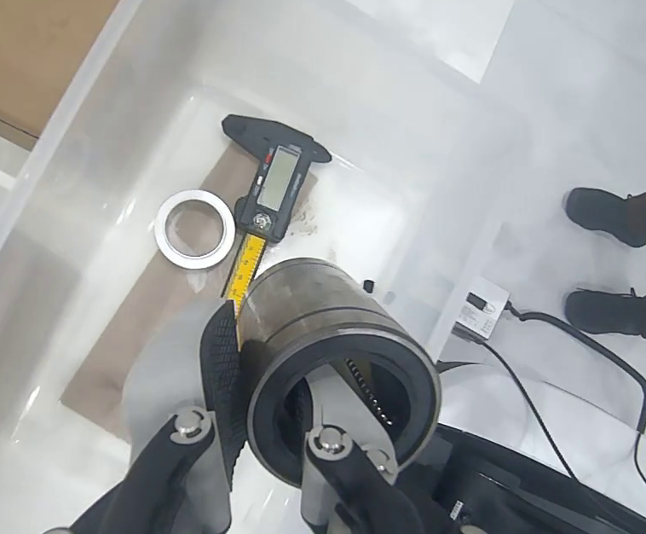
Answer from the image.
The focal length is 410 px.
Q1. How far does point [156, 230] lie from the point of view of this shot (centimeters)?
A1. 24.2

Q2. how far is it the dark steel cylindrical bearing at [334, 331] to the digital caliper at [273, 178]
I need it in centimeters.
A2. 17.6

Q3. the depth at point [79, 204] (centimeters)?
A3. 20.0

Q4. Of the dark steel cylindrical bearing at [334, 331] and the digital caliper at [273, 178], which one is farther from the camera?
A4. digital caliper

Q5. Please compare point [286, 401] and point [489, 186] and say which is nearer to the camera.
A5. point [286, 401]

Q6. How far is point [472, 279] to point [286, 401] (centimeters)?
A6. 12.5

